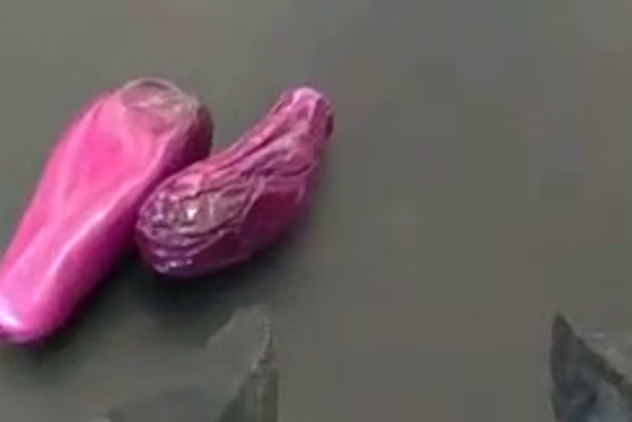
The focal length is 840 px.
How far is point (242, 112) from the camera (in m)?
0.194
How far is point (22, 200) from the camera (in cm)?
17.2
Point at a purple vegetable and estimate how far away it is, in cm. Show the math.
Pixel: (141, 130)
Opposite edges: (43, 178), (126, 247)
Size in the image = √((126 - 43)² + (247 - 178)²) = 108 px
True size ≈ 2.0 cm
Depth = focal length · true size / size in the image = 840 · 2.0 / 108 = 15.6 cm
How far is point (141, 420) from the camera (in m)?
0.075
